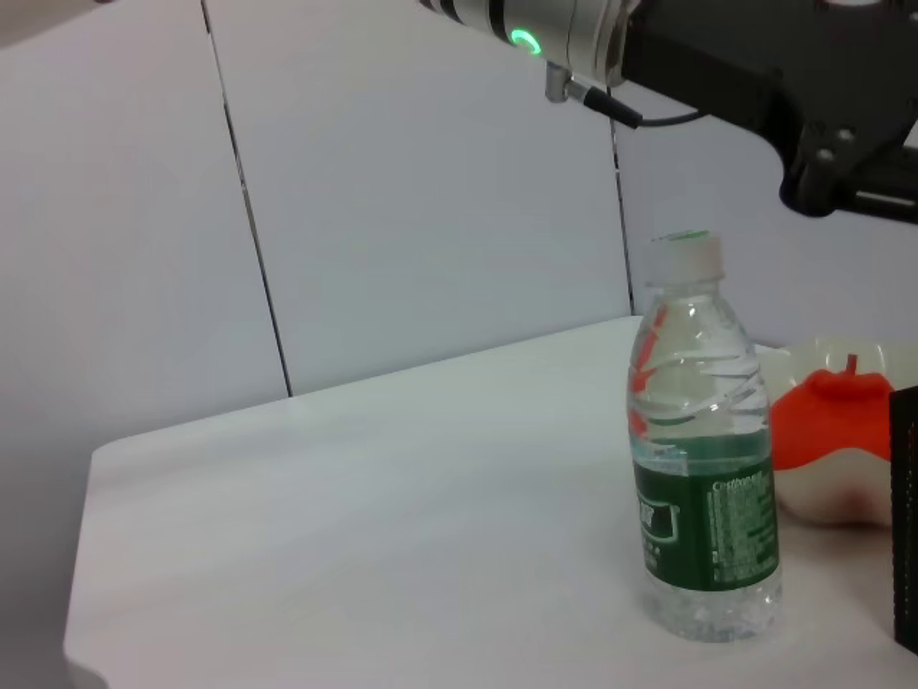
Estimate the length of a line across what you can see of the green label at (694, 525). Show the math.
Actual span ~ 5.8 cm
Opposite edges: (642, 528), (776, 521)
Apparent span = sqrt((776 - 642)**2 + (528 - 521)**2) = 134 px
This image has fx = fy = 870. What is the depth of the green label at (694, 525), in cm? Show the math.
Distance = focal length * actual span / apparent span = 870 * 5.8 / 134 = 37.7 cm
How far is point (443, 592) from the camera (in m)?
0.47
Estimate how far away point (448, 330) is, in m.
0.95
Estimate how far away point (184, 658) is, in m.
0.45
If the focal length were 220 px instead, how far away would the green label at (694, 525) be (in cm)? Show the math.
Distance = focal length * actual span / apparent span = 220 * 5.8 / 134 = 9.5 cm
